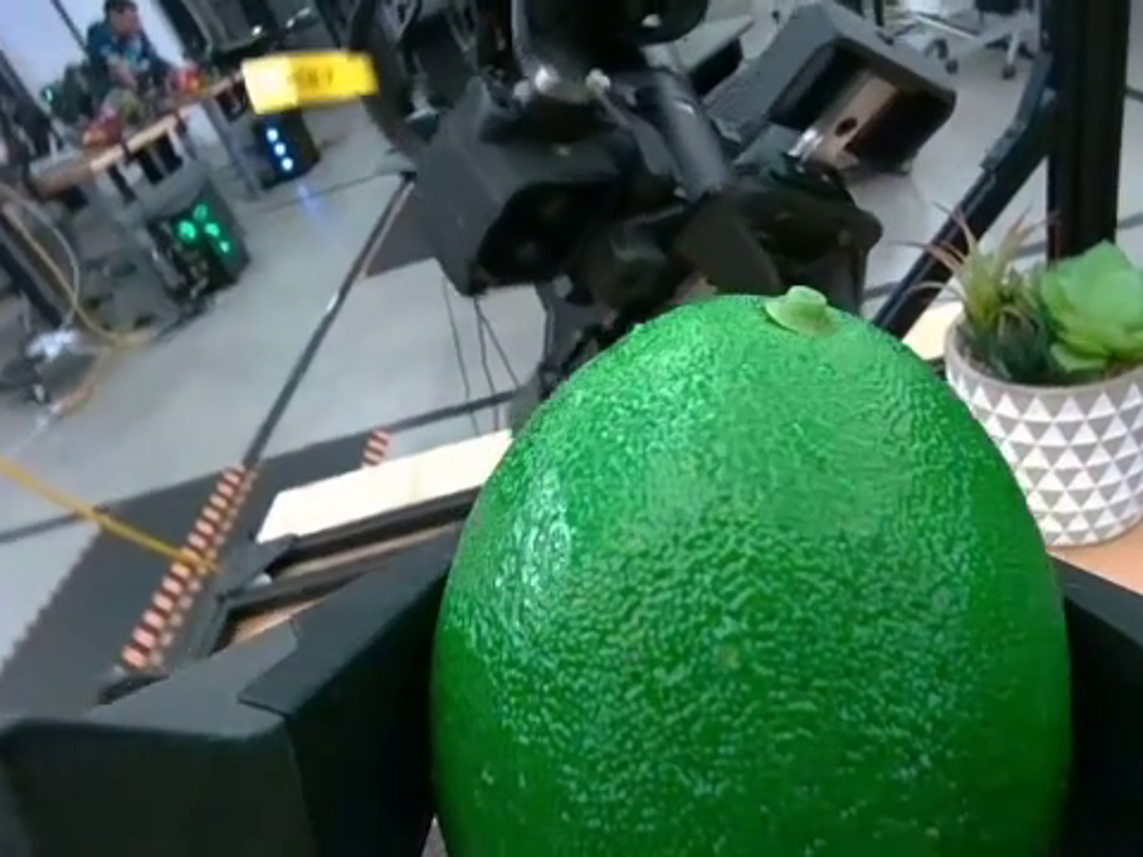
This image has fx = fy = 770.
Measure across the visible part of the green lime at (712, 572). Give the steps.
Actual size ≈ 6.1 cm
Edge pixels: (448, 572), (1053, 572)
Size in the image = 1053 − 448 = 605 px
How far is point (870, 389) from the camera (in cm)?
7.6
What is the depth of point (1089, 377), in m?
0.432
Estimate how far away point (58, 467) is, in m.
3.050
